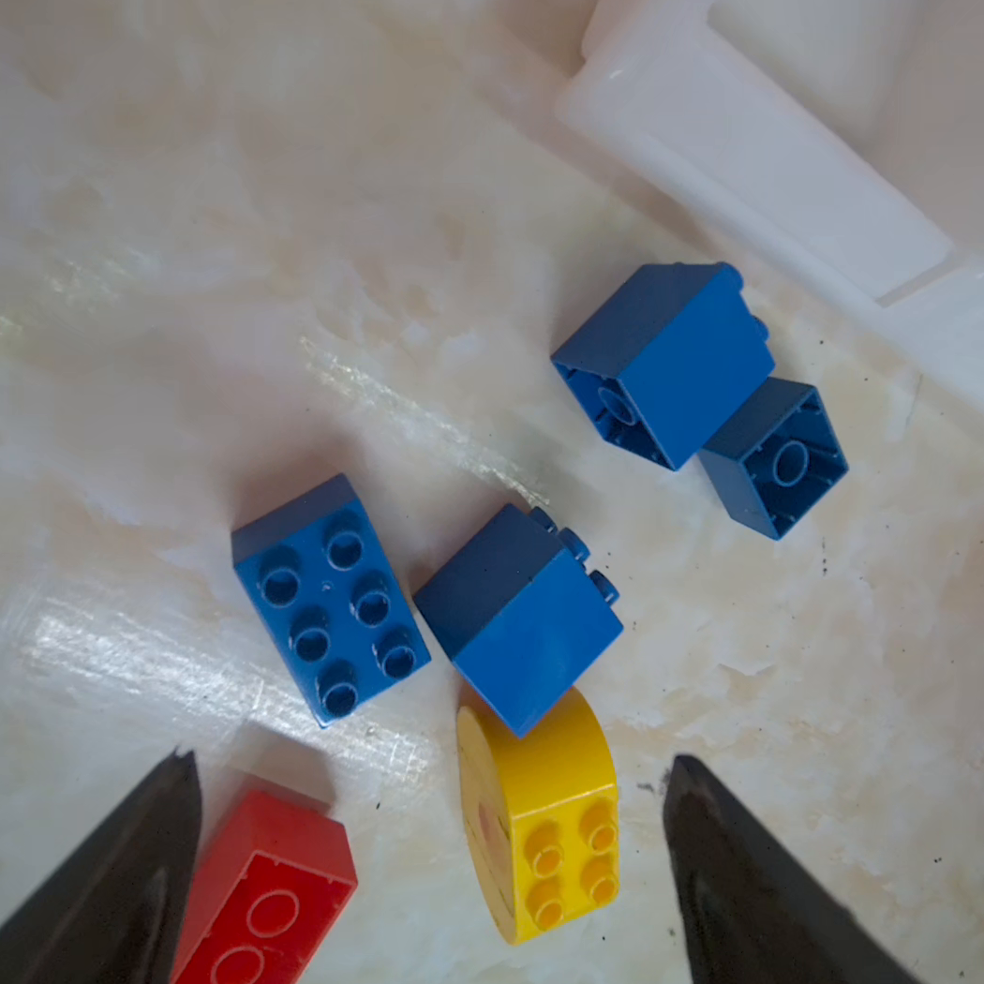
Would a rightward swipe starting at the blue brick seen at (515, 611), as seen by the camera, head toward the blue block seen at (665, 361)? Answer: Yes
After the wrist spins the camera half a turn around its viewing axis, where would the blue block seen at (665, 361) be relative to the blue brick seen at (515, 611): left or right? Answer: Left
